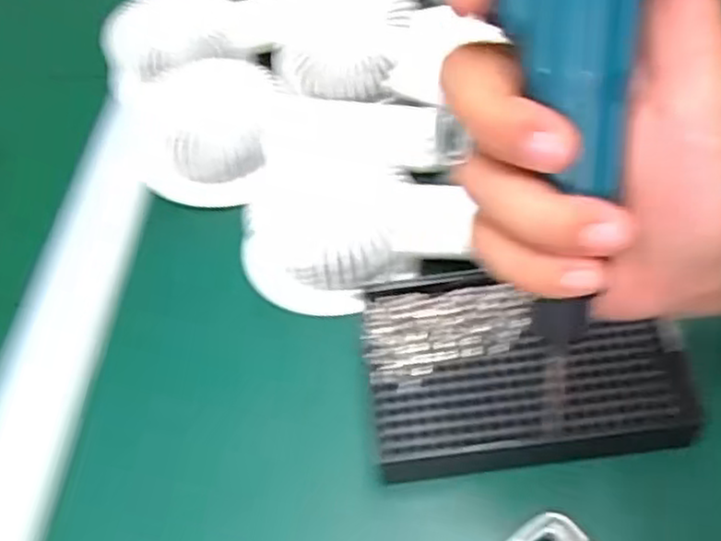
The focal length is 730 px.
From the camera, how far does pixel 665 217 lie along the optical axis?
0.22 m

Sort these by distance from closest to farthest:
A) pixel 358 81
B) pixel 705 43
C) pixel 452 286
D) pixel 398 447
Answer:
pixel 705 43, pixel 398 447, pixel 452 286, pixel 358 81

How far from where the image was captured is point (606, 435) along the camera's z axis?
301 millimetres

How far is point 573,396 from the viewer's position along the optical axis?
1.018 feet

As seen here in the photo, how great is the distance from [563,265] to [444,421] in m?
0.12

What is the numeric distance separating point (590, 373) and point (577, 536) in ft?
0.24

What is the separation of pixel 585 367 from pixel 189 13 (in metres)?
0.33

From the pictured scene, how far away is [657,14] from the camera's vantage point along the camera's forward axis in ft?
0.65

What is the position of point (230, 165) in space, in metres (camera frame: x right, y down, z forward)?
(-0.070, -0.057, 0.395)

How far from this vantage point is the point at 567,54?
200mm

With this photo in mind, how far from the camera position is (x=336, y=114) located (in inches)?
16.34

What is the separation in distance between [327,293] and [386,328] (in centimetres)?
3.9

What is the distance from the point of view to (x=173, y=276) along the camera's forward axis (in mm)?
547

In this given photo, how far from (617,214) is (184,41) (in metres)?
0.34

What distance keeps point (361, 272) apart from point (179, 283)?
0.788 ft

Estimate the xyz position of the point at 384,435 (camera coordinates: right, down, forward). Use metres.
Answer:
(0.010, 0.070, 0.307)

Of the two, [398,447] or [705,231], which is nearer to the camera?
[705,231]

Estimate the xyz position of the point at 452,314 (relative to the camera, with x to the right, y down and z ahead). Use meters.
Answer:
(0.043, 0.021, 0.339)

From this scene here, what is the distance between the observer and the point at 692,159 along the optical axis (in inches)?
7.97

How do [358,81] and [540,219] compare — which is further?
[358,81]

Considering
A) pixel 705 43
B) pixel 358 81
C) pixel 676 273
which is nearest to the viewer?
pixel 705 43

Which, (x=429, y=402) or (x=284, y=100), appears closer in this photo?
(x=429, y=402)

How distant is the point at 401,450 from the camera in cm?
30.4
